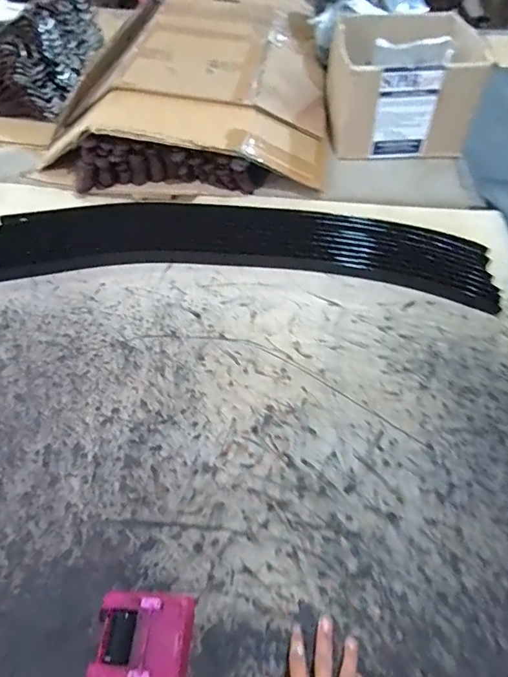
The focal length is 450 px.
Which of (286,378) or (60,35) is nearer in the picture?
(286,378)

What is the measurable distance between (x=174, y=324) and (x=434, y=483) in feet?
1.736

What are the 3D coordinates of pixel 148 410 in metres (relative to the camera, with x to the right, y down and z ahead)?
(-0.178, 0.121, 0.759)

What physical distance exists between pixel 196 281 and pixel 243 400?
300 mm

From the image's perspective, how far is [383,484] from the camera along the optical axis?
0.691 metres

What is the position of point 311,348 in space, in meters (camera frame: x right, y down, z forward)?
(0.107, 0.018, 0.841)

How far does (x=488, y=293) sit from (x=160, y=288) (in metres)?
0.669

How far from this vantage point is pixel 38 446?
721 millimetres

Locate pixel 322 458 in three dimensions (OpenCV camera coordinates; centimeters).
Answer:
(10.8, 19.0, 71.6)

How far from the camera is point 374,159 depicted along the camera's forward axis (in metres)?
1.208

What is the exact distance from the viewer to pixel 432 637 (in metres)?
0.575

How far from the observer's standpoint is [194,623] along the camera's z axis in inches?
23.13

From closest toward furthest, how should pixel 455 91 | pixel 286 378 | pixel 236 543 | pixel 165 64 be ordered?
pixel 236 543 → pixel 286 378 → pixel 455 91 → pixel 165 64

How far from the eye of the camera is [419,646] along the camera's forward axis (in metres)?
0.570

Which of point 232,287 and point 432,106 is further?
point 432,106

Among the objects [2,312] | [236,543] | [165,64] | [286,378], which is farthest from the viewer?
[165,64]

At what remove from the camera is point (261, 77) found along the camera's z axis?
1263 millimetres

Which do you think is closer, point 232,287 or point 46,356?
point 46,356

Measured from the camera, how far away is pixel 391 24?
122.2 centimetres

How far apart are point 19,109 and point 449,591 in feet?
5.103

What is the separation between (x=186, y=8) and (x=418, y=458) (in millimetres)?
1622

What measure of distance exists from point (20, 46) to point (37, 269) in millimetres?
734

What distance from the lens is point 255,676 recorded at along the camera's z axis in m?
0.554
